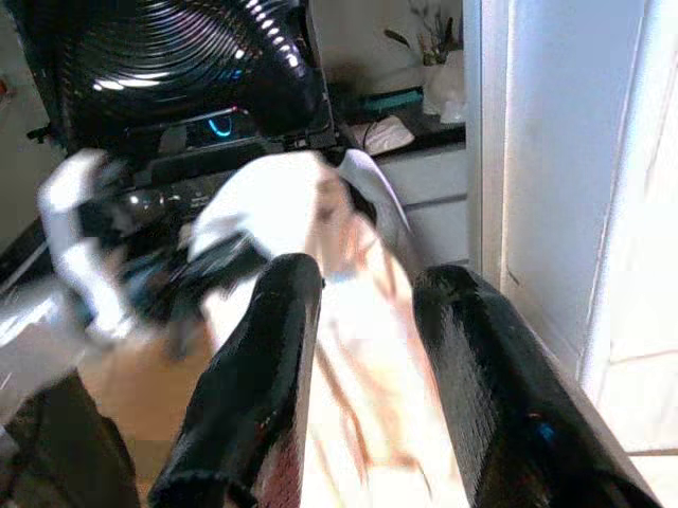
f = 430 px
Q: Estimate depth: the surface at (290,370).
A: 6.3 cm.
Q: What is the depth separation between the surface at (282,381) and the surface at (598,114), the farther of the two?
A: 17.5 cm.
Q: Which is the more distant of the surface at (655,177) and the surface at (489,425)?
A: The surface at (655,177).
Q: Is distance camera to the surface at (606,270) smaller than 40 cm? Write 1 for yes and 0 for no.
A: 1
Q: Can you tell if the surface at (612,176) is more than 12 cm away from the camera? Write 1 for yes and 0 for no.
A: 1
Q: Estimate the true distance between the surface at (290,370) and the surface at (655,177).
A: 25.2 cm.
